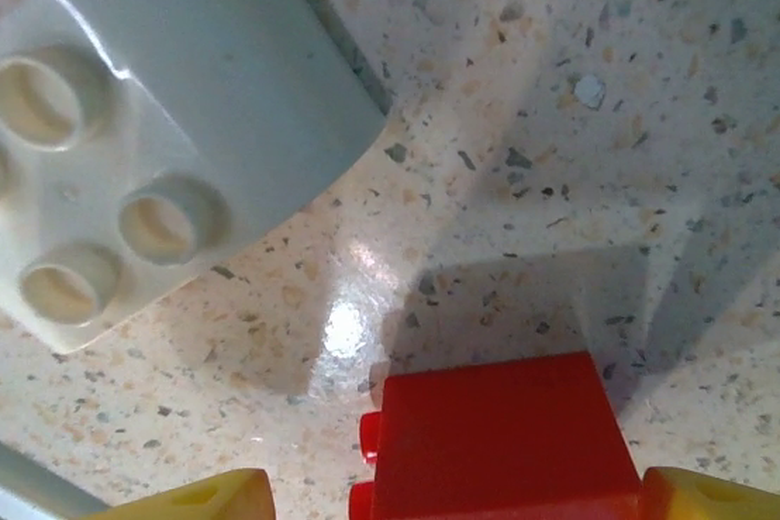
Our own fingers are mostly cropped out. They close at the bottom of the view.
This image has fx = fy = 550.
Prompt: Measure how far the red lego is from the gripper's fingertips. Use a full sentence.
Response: Distance from the claw tips to the red lego is estimated at 0.016 m.

